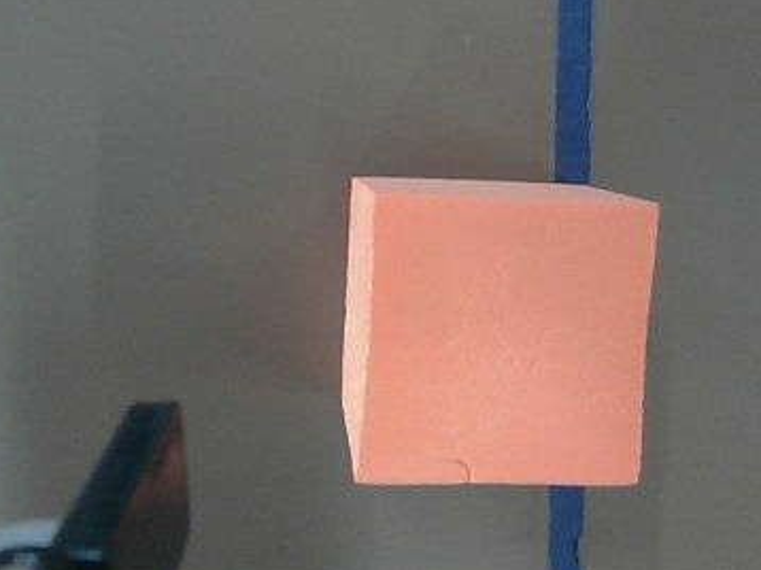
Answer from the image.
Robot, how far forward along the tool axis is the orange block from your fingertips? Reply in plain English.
Around 4.9 centimeters forward.
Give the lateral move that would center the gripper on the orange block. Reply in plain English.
0.6 centimeters to the right, roughly.
